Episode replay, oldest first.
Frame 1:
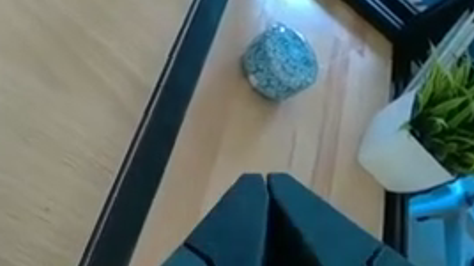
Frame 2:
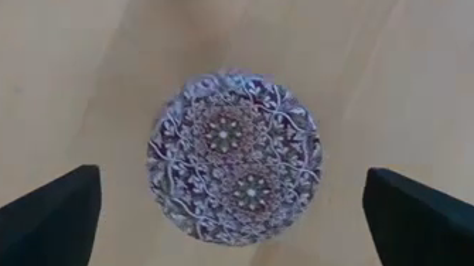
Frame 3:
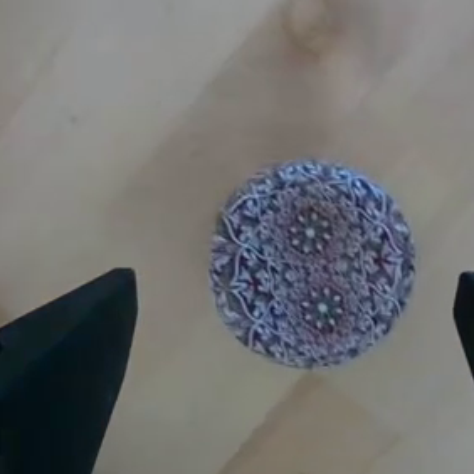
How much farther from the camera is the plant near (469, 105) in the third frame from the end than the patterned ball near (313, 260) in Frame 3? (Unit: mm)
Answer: 300
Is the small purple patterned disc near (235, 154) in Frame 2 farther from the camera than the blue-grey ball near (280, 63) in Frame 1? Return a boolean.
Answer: false
